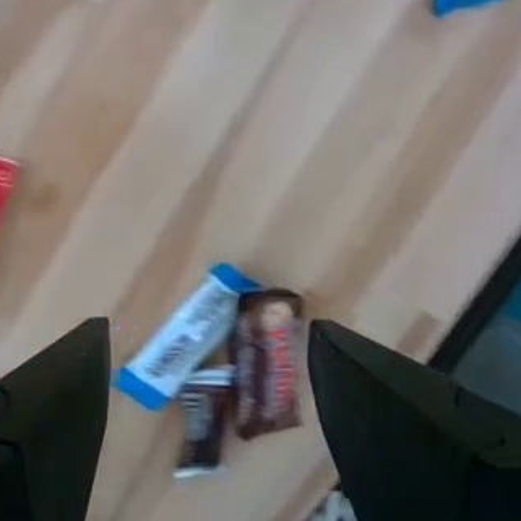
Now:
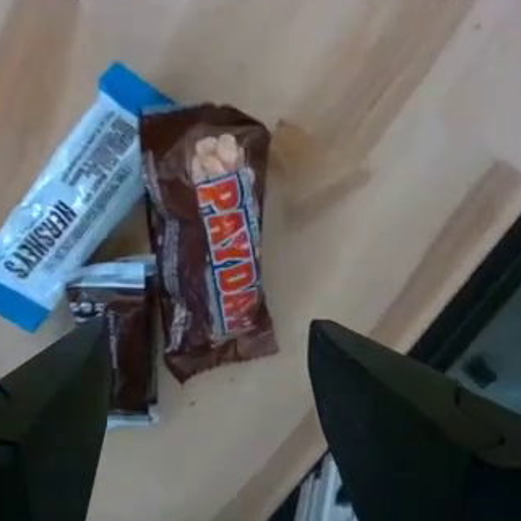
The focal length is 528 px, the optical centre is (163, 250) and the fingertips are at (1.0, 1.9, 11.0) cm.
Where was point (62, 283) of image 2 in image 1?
[179, 381]
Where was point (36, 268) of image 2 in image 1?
[164, 372]
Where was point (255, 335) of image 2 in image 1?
[290, 414]
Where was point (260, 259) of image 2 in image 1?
[297, 369]
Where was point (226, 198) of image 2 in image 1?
[283, 336]
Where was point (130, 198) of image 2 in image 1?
[225, 334]
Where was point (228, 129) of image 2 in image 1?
[283, 299]
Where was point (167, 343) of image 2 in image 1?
[235, 419]
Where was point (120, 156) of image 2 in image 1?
[221, 310]
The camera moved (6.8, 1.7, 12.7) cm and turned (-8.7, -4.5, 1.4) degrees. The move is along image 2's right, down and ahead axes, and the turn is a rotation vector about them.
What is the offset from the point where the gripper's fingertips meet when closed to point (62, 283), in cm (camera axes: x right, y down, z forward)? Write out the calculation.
Same point in image 1: (179, 381)
Lens distortion: small
Corrected for the turn = (179, 381) rotated by (8.7, 4.5, -1.4) degrees = (222, 298)
Disparity in x = 222 − 62 = 160 px
Pixels from centre = 222 − 163 = 59 px
Depth = (focal length × move right − pixels from centre × move ahead) / disparity = (528 × 6.8 − 59 × 12.7) / 160 = (3590.4 − 749.3) / 160 = 2841.1 / 160 = 17.8 cm
Right of the camera = (x − centre x) × depth / focal length = (62 − 163) × 17.8 / 528 = -3.4 cm
Down from the camera = (y − centre y) × depth / focal length = (283 − 250) × 17.8 / 528 = 1.1 cm
Offset = (right, down, depth) − fingertips = (-3.4, 1.1, 17.8) − (1.0, 1.9, 11.0) = (-4.4, -0.8, 6.8) cm
Would closing now pinch that exact spot? no
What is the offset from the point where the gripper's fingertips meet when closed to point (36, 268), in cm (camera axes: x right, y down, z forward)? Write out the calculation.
Same point in image 1: (164, 372)
Lens distortion: small
Corrected for the turn = (164, 372) rotated by (8.7, 4.5, -1.4) degrees = (207, 289)
Disparity in x = 207 − 36 = 171 px
Pixels from centre = 207 − 163 = 44 px
Depth = (focal length × move right − pixels from centre × move ahead) / disparity = (528 × 6.8 − 44 × 12.7) / 171 = (3590.4 − 558.8) / 171 = 3031.6 / 171 = 17.7 cm
Right of the camera = (x − centre x) × depth / focal length = (36 − 163) × 17.7 / 528 = -4.3 cm
Down from the camera = (y − centre y) × depth / focal length = (268 − 250) × 17.7 / 528 = 0.6 cm
Offset = (right, down, depth) − fingertips = (-4.3, 0.6, 17.7) − (1.0, 1.9, 11.0) = (-5.3, -1.3, 6.7) cm
Would closing now pinch that exact spot? no
